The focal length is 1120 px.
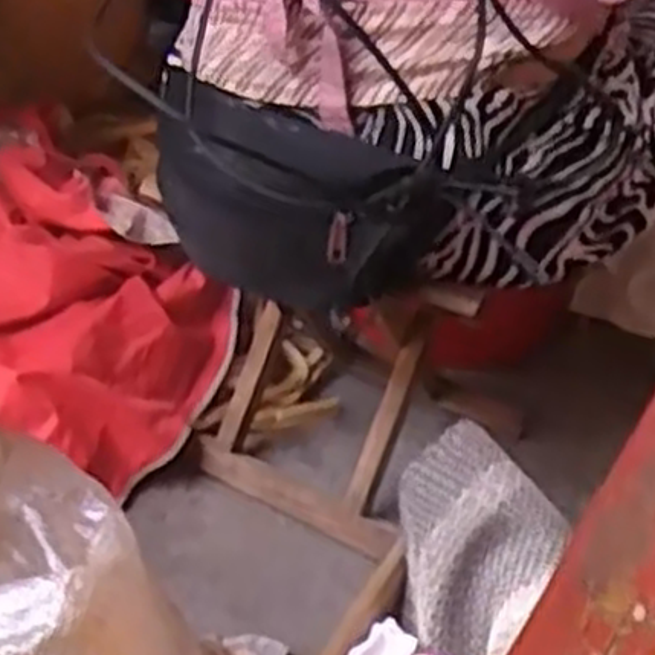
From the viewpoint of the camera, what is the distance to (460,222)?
789mm

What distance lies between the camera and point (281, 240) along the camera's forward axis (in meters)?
0.785

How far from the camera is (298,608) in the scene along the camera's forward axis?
3.212 ft

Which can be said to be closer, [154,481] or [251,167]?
[251,167]

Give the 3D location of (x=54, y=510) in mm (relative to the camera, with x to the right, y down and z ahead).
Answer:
(-143, 96, 582)

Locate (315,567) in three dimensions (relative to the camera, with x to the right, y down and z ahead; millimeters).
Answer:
(-13, 212, 1017)

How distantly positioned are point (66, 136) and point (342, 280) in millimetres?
667

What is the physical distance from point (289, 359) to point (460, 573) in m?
0.538

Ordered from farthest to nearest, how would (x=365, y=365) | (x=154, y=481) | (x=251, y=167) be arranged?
(x=365, y=365) > (x=154, y=481) > (x=251, y=167)

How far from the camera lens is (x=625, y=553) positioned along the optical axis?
51.7 centimetres

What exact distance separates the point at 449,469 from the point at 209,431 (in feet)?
1.501

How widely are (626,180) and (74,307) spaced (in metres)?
0.521

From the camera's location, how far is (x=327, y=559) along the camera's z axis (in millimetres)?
1027

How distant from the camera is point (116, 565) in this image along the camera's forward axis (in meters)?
0.550

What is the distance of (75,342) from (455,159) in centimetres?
42.6

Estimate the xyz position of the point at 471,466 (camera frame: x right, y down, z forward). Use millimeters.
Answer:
(81, 79, 662)

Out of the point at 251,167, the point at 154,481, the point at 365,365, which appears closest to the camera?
the point at 251,167

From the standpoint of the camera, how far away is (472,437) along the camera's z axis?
2.218ft

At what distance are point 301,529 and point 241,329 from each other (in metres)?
0.219

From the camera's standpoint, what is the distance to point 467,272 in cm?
83.9

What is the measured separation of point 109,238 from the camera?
1090 millimetres

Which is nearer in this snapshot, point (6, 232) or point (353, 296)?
point (353, 296)

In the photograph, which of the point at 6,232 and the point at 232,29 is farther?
the point at 6,232
